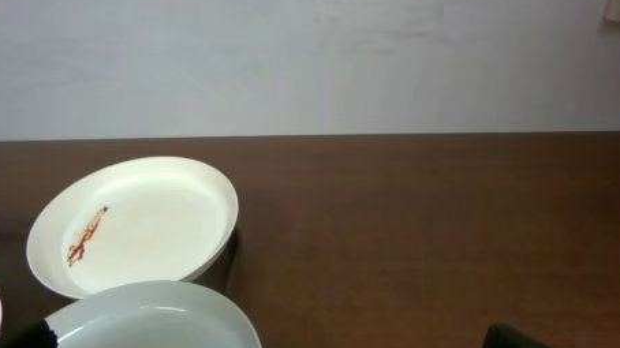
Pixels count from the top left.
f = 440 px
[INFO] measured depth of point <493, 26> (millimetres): 556
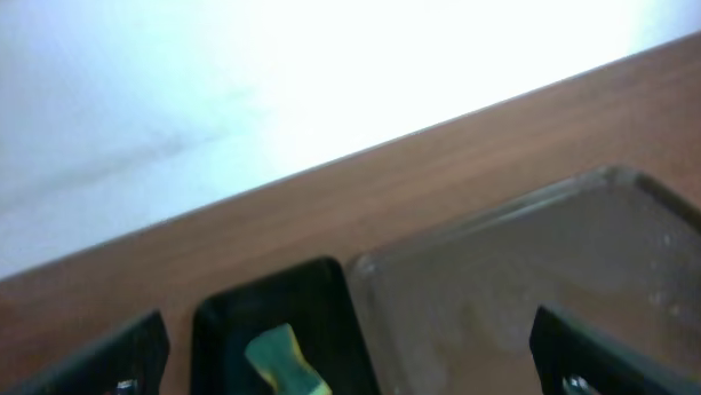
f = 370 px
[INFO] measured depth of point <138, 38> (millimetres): 453
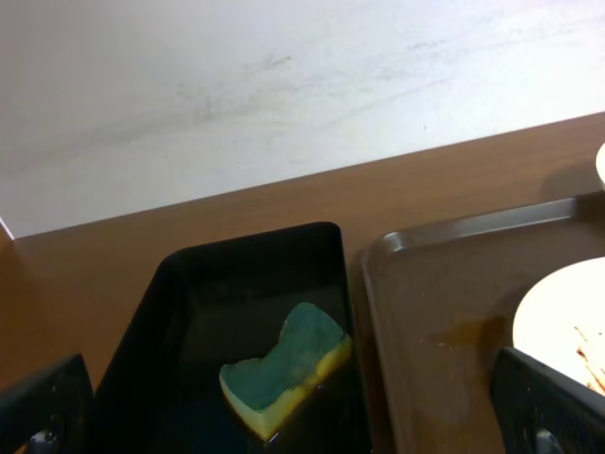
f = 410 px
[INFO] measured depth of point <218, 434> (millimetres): 275
